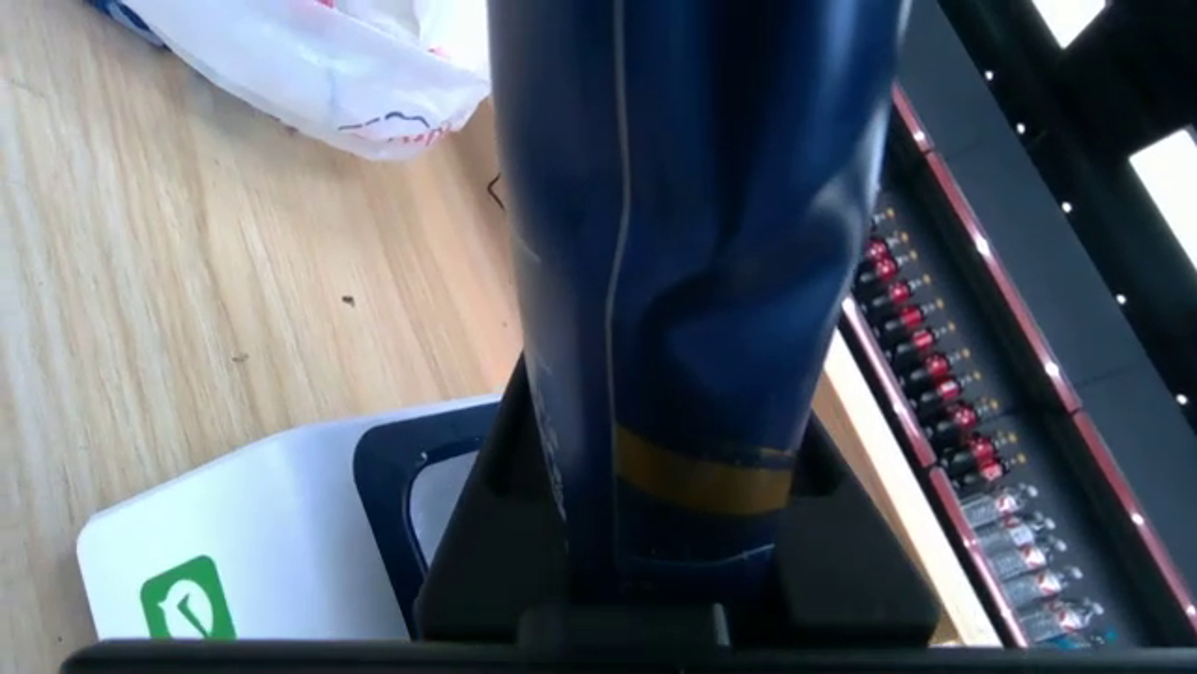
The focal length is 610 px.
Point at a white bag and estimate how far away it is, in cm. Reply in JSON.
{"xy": [363, 68], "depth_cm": 22.3}
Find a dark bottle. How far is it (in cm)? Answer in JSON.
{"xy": [937, 364], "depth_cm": 169.6}
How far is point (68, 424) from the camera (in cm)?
14.0
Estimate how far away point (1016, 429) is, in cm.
164.0
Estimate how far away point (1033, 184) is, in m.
1.722
